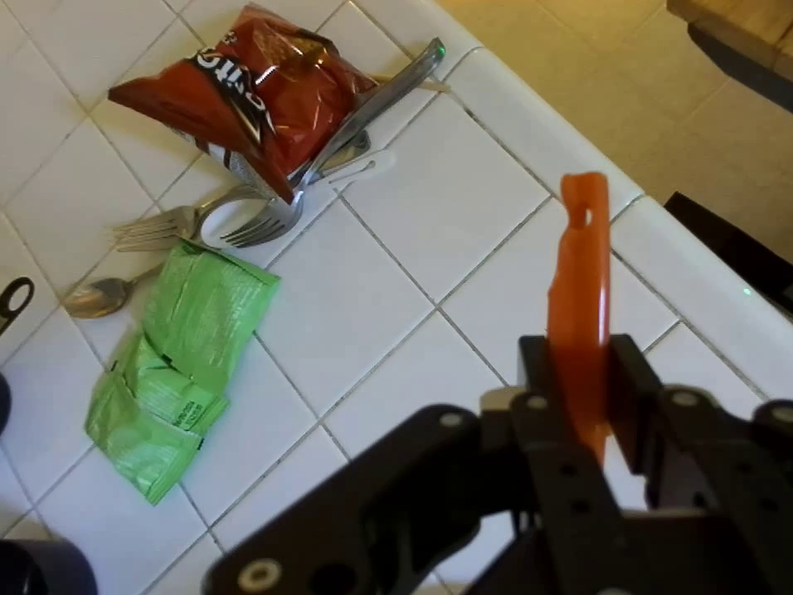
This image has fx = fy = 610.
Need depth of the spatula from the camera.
The depth is 15.7 cm.

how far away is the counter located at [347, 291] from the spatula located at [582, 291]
Approximately 29.3 cm.

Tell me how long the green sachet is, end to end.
Probably 17.2 cm.

